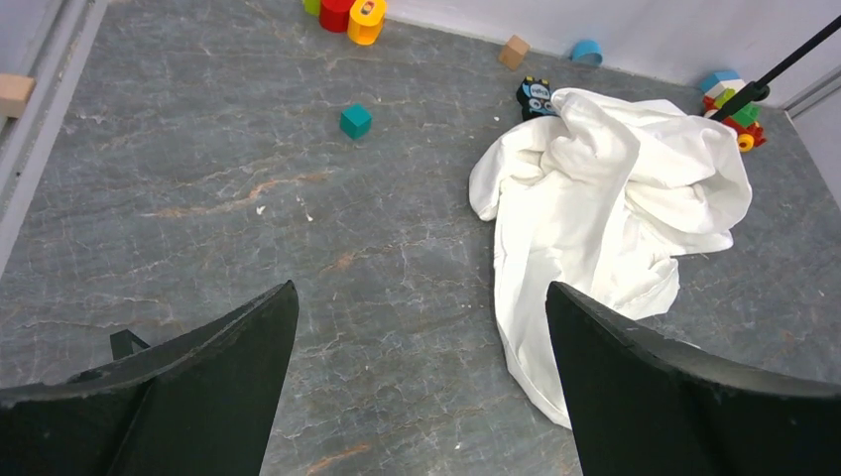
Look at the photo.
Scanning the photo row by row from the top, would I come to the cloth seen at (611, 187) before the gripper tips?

yes

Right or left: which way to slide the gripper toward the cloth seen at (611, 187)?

right

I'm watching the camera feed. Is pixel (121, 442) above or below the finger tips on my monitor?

below

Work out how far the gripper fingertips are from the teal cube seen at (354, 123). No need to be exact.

14 in

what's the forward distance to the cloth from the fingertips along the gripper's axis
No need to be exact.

10 in

